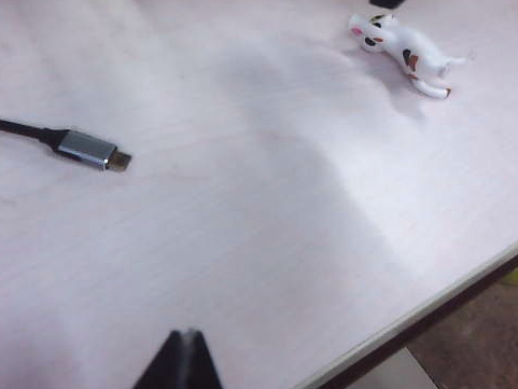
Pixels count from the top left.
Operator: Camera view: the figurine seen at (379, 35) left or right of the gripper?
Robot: right
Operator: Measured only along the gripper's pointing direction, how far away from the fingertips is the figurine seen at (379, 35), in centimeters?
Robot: 17 cm
